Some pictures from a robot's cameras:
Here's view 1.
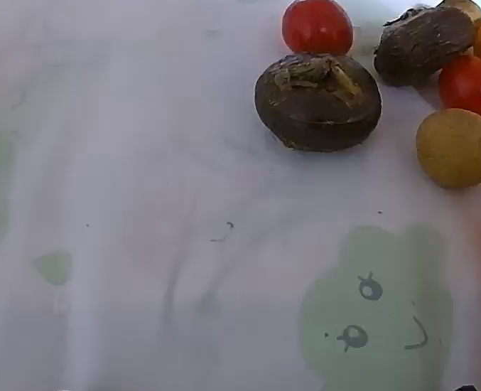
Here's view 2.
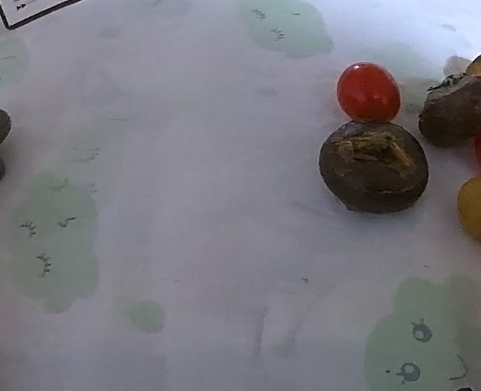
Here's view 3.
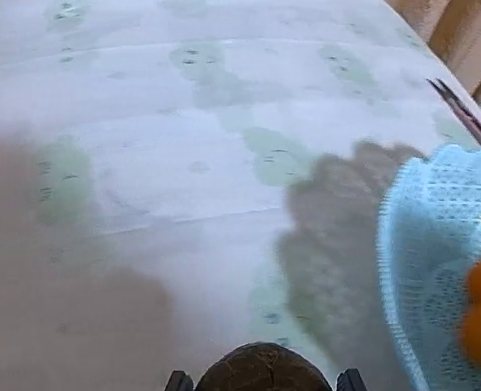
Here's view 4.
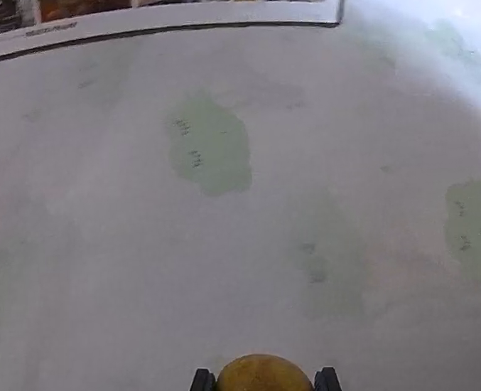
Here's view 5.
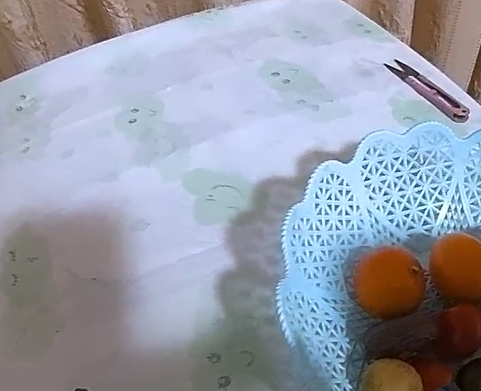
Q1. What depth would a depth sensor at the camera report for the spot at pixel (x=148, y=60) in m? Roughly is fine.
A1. 0.43 metres

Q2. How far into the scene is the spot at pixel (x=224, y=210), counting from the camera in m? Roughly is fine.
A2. 0.29 metres

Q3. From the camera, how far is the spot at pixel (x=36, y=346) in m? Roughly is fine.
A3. 0.24 metres

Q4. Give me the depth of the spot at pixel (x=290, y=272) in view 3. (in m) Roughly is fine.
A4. 0.24 metres

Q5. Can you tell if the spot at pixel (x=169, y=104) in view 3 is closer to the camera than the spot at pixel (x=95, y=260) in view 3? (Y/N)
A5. N

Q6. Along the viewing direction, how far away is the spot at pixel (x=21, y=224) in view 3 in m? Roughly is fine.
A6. 0.24 metres

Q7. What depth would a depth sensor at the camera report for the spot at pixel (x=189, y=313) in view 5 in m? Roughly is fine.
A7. 0.24 metres

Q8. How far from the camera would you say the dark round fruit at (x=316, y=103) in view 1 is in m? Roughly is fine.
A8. 0.13 metres

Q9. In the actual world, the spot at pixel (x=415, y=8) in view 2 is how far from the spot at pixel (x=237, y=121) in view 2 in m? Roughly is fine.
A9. 0.14 metres

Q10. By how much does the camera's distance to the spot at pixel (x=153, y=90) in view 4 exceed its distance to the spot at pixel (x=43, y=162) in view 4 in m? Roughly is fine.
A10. 0.03 metres

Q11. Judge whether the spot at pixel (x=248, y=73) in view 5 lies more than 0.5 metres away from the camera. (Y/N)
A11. N

